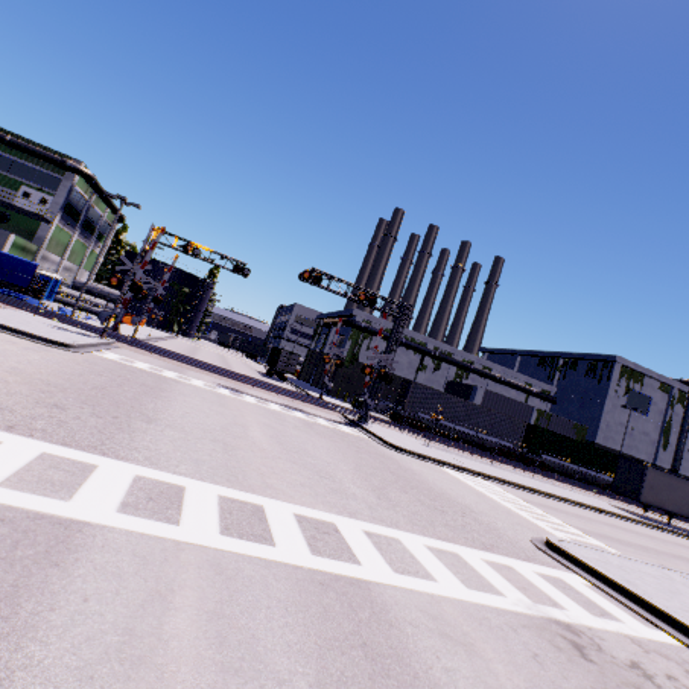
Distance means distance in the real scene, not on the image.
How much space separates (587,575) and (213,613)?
1015cm

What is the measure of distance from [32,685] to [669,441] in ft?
236

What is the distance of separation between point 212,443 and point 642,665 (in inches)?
394

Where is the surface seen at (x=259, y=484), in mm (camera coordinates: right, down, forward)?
(-1718, 2895, 10628)

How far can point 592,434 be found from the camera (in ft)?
186

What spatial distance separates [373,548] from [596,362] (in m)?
60.3

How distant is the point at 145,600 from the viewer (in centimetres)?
513

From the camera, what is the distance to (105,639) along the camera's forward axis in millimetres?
4389

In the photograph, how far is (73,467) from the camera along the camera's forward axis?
320 inches

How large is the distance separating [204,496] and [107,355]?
738 inches

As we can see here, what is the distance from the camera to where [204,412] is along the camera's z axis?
17444 millimetres

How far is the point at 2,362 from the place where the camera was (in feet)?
47.7

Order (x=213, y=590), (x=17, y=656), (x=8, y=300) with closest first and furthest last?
(x=17, y=656) < (x=213, y=590) < (x=8, y=300)

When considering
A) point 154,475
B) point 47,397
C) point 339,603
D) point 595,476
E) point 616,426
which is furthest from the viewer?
point 616,426

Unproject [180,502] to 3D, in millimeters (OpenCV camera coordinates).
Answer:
(-2514, 2444, 8084)

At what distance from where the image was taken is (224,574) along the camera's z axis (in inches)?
243

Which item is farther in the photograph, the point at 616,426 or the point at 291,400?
the point at 616,426

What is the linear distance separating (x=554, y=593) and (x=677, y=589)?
575 centimetres

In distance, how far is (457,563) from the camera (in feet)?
31.4

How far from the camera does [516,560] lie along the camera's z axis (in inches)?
444

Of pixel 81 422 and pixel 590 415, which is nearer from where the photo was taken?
pixel 81 422

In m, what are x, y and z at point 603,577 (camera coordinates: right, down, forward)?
(6.22, 5.55, 11.52)

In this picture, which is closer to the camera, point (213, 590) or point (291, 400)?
point (213, 590)
